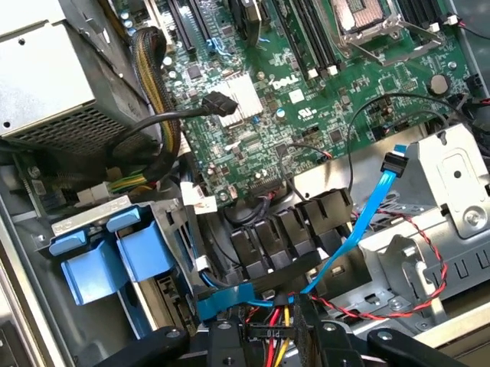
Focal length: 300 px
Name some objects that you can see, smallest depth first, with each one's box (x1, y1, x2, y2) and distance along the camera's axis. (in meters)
1. blue flat cable: [249, 171, 397, 307]; 0.196 m
2. black plastic bracket: [230, 228, 267, 279]; 0.234 m
3. black plastic bracket: [254, 219, 292, 270]; 0.234 m
4. black power connector: [201, 91, 238, 117]; 0.235 m
5. black plastic bracket: [274, 209, 315, 256]; 0.235 m
6. black memory slot: [189, 0, 211, 41]; 0.297 m
7. black memory slot: [168, 0, 196, 54]; 0.297 m
8. black memory slot: [293, 0, 334, 71]; 0.302 m
9. green motherboard: [156, 0, 469, 206]; 0.308 m
10. black memory slot: [271, 0, 308, 78]; 0.308 m

